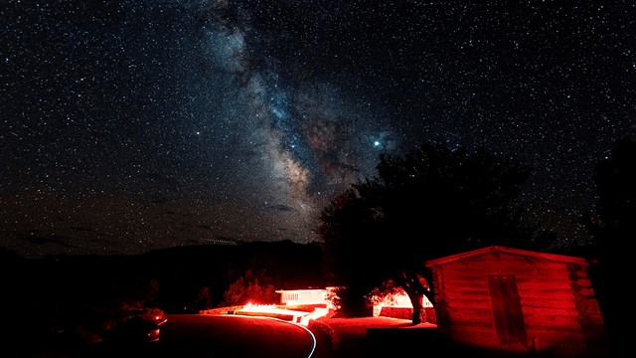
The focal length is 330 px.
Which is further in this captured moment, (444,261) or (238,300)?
(238,300)

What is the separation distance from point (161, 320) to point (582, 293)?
20.2 m

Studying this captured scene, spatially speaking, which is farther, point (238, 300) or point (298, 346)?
point (238, 300)

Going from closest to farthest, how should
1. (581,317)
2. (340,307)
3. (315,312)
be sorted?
1. (581,317)
2. (340,307)
3. (315,312)

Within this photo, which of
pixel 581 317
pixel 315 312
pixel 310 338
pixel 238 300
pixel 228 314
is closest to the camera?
pixel 581 317

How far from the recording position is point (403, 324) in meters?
19.0

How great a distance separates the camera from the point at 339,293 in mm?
21797

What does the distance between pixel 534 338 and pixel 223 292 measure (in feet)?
138

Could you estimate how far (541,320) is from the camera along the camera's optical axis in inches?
454

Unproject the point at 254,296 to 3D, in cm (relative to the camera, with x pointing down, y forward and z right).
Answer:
(1484, 4181, -795)

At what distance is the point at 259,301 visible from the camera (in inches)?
1626

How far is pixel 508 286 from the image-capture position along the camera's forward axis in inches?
489

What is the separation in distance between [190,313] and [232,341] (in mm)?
23750

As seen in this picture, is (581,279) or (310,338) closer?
(581,279)

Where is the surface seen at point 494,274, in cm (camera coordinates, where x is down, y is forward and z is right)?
(369, 1275, 678)

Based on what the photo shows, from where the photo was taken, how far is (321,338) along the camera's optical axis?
58.4 ft

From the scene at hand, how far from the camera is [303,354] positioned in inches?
550

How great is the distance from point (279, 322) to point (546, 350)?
63.8ft

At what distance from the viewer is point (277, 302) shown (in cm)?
4116

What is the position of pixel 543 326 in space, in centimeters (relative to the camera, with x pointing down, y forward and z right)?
(511, 1149, 780)

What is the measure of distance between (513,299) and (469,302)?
1.65 m

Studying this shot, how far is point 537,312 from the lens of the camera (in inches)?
459

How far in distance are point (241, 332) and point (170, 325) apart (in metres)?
7.52
